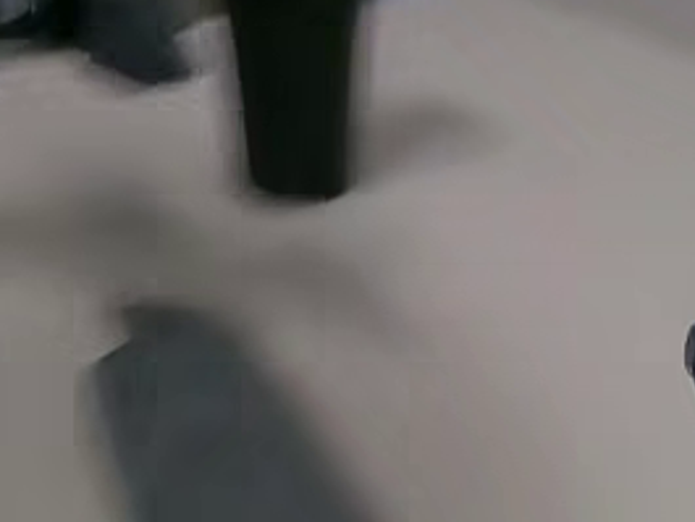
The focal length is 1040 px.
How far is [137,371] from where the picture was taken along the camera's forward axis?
1.062ft

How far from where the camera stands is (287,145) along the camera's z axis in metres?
0.48

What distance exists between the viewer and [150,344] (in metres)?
0.34

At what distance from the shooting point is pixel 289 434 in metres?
0.31

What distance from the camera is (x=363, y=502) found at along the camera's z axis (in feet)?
1.02
